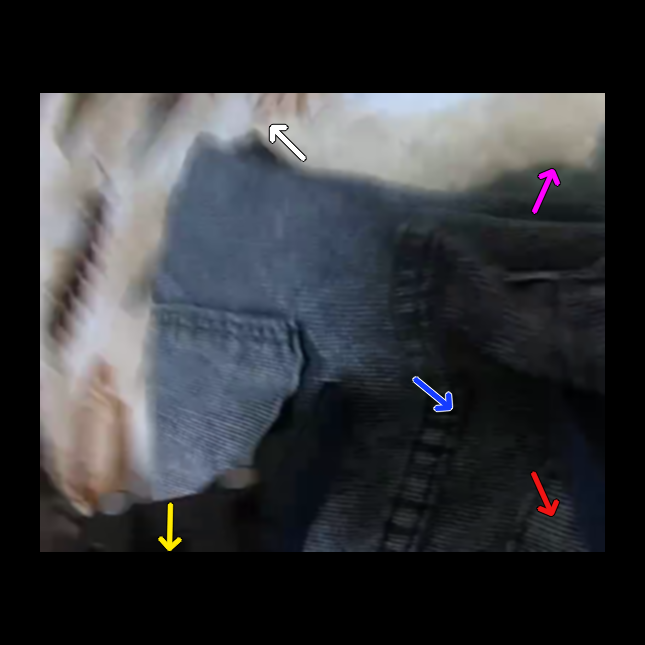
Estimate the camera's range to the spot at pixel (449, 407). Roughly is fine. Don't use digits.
one hundred seven millimetres
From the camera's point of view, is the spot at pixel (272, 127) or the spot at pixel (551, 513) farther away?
the spot at pixel (272, 127)
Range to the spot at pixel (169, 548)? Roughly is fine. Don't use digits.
seventy-seven millimetres
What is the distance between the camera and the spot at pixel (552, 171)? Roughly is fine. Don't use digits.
one hundred twenty millimetres
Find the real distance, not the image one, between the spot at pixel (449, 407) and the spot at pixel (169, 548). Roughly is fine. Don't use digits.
seventy-four millimetres
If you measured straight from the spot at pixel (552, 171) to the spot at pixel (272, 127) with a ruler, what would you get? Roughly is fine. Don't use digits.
one hundred fifty-five millimetres
